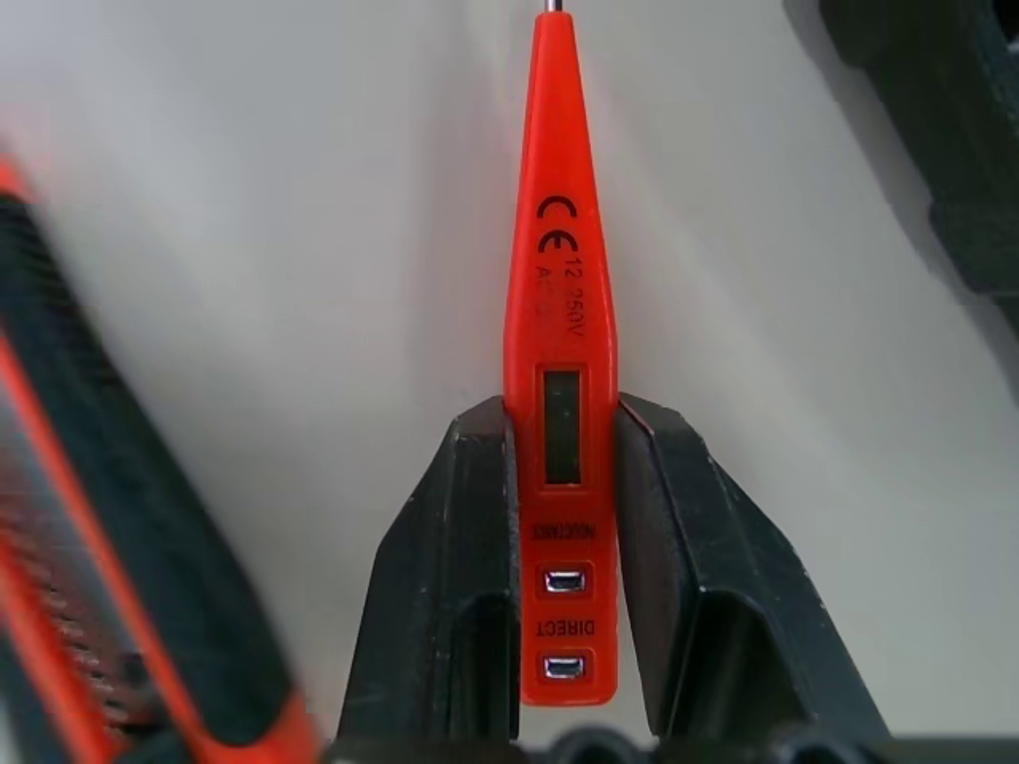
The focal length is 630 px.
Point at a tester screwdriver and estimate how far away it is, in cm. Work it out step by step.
Position in the image: (558, 319)
Edges: (503, 356), (616, 355)
Size in pixels = √((616 − 503)² + (356 − 355)²) = 113 px
True size ≈ 1.6 cm
Distance = focal length × true size / size in pixels = 630 × 1.6 / 113 = 8.9 cm
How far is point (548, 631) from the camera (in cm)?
9.3
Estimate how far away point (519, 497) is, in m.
0.09
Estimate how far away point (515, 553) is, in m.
0.07
